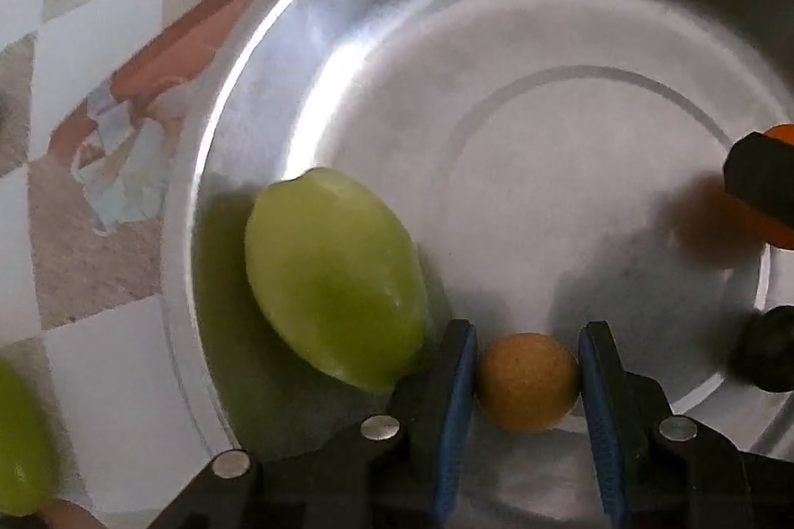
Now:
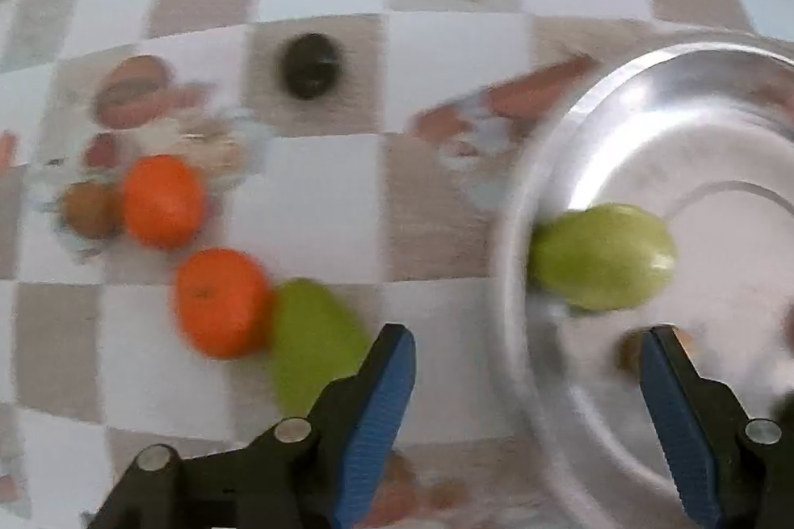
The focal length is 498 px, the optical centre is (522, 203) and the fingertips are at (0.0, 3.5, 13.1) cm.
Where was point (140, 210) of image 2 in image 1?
out of view
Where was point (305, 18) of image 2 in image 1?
out of view
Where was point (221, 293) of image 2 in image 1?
out of view
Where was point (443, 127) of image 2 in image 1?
[74, 135]
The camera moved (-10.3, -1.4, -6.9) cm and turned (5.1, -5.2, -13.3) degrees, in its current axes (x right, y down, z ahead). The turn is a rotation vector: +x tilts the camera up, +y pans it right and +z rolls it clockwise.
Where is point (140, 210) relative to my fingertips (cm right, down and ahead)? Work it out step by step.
Match in image 1: out of view, so can't triangulate
Estimated depth ≈ 14.3 cm
Right of the camera ≈ -14.0 cm
Down from the camera ≈ 0.2 cm
Offset = (right, down, depth) − fingertips = (-14.0, 0.2, 14.3) − (0.0, 3.5, 13.1) = (-14.0, -3.3, 1.2) cm
Between the fingers? no
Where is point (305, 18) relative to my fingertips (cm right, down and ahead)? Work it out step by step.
Match in image 1: out of view, so can't triangulate
Estimated depth ≈ 20.6 cm
Right of the camera ≈ -10.2 cm
Down from the camera ≈ -8.7 cm
Offset = (right, down, depth) − fingertips = (-10.2, -8.7, 20.6) − (0.0, 3.5, 13.1) = (-10.2, -12.2, 7.5) cm
Between the fingers? no
